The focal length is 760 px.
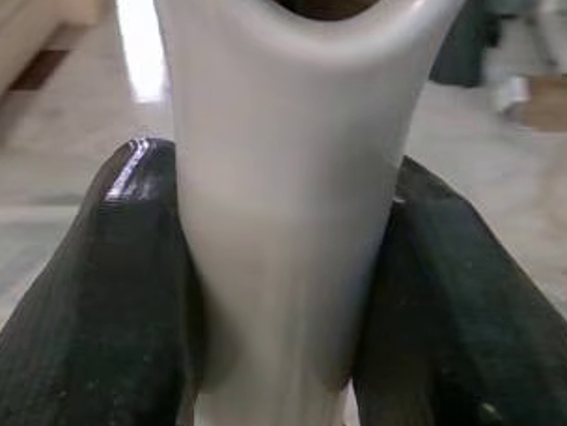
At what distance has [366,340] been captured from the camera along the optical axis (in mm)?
86

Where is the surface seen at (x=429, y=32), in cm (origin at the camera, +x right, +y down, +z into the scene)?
(1.2, -1.5, 6.2)

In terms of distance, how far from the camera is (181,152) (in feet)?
0.225

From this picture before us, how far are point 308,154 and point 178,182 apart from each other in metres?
0.017

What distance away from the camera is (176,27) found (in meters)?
0.059

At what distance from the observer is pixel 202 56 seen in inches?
2.32

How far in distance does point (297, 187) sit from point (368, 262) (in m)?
0.015

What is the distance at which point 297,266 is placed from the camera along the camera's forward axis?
0.233 feet

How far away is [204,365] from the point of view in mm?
85

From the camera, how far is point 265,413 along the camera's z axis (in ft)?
0.292

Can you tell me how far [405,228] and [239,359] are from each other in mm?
22

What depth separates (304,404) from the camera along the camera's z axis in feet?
0.292

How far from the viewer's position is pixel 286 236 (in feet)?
0.224

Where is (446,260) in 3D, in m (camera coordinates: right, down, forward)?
(0.015, 0.004, 0.074)

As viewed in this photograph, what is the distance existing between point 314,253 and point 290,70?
0.019 meters

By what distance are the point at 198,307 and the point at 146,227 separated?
0.49 inches

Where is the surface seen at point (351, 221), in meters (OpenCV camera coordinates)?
(0.006, 0.001, 0.069)
